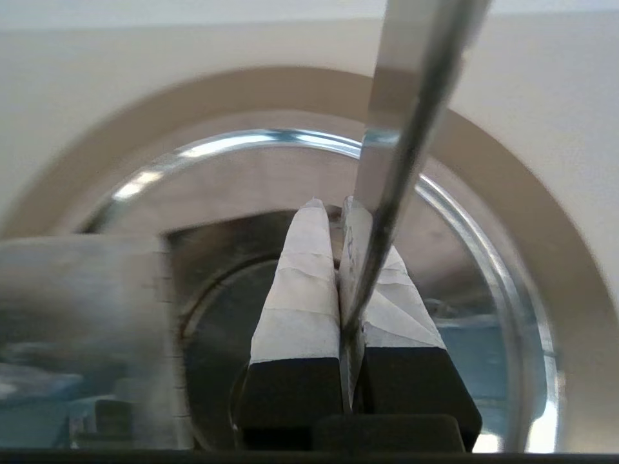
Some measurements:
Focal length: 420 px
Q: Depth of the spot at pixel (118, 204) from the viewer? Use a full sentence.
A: The camera is separated from the spot at pixel (118, 204) by 21.9 cm.
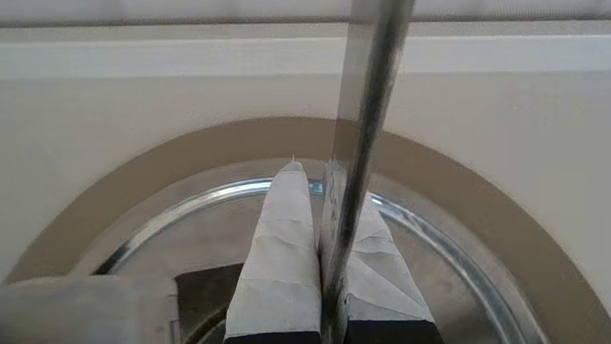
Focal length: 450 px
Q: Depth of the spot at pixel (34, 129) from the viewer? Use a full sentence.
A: The camera is separated from the spot at pixel (34, 129) by 27.7 cm.
